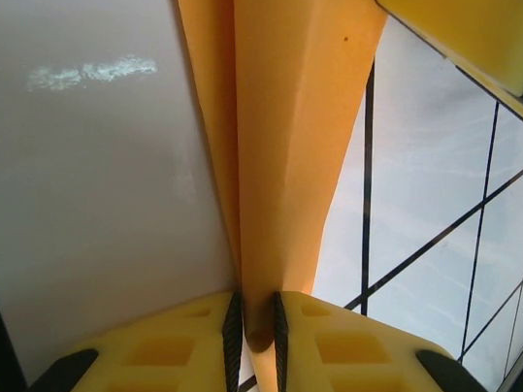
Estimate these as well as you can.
Your fingertips get to the paper seen at (281,127) if you move the hand 1 cm right, 4 cm up and 1 cm forward.
